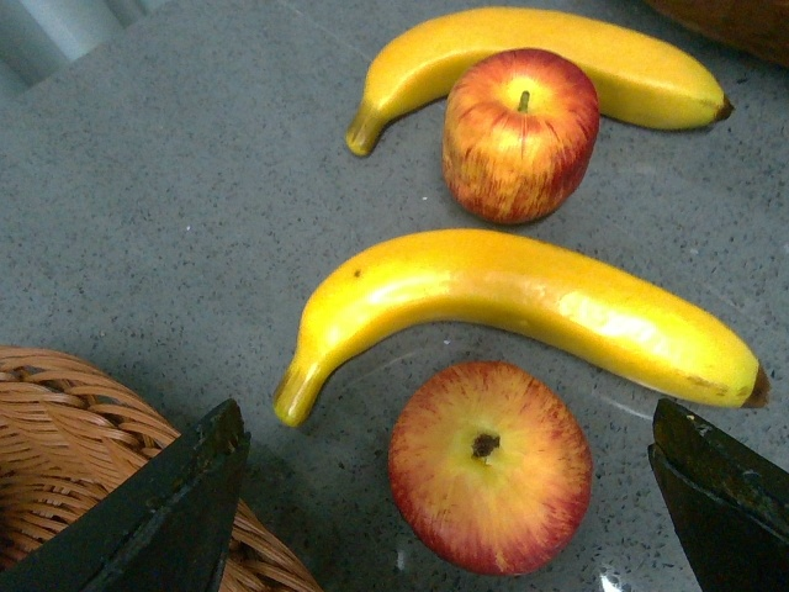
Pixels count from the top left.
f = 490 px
If I want the jaws centered on the apple at (491, 456) vertically in the wrist view, how far up or down do I go, in mm? Roughly is fine. Positive means up.

-47

Is the banana at (546, 292) positioned less than 250 mm from the arm's fingertips?

Yes

sideways offset the basket at (78, 432) vs gripper
Answer in mm. Roughly is fine. Use signs: + is right.

-122

In the approach direction, what's the distance between the fingertips and the basket at (78, 432), in mm? Roughly is fine.

51

